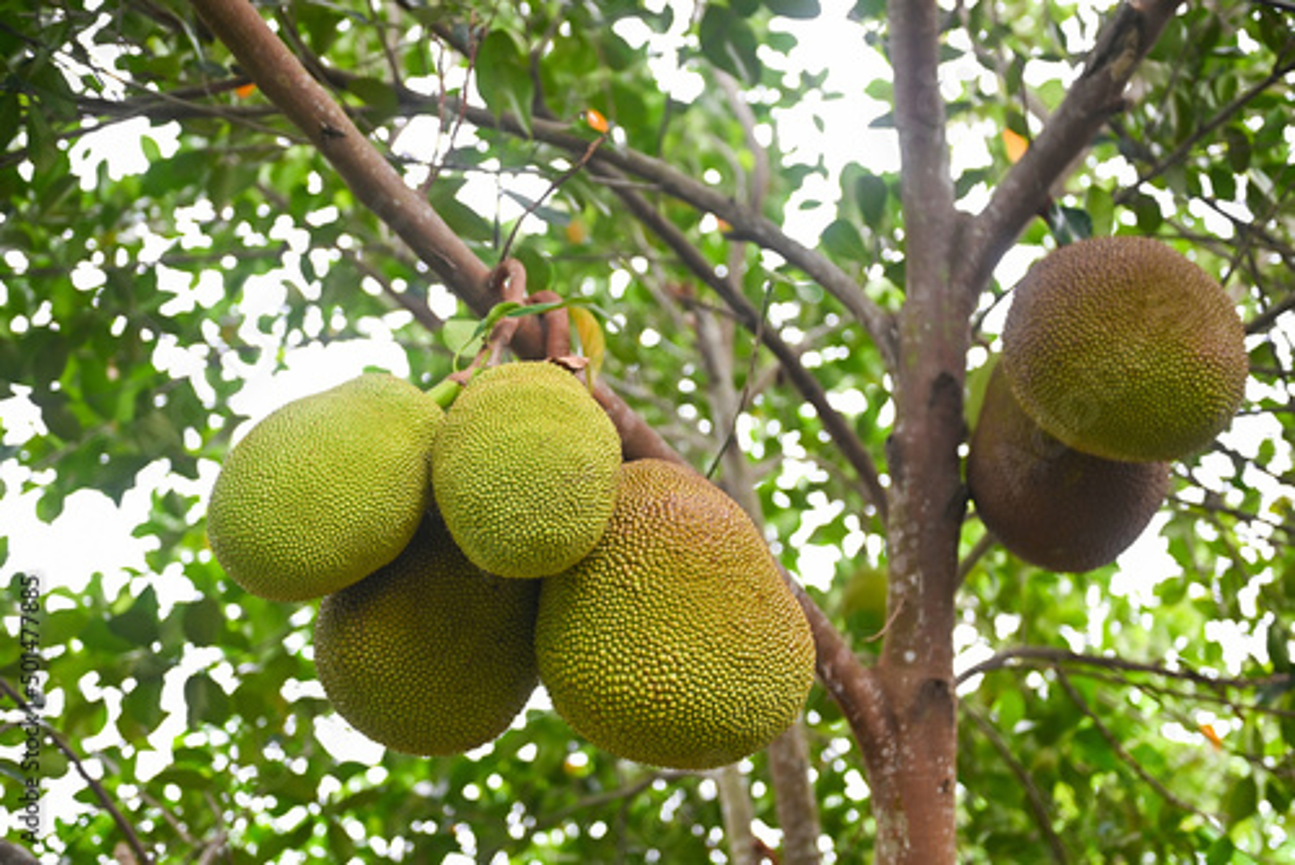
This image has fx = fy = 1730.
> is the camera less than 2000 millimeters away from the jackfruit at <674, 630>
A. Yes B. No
A
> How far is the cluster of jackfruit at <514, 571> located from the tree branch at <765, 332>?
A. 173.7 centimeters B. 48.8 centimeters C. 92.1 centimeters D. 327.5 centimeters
C
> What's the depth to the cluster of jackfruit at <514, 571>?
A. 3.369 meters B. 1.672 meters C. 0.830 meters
B
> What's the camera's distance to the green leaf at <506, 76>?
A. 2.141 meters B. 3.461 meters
A
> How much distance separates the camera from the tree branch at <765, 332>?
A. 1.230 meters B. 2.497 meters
B
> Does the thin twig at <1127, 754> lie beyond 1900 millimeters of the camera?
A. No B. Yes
B
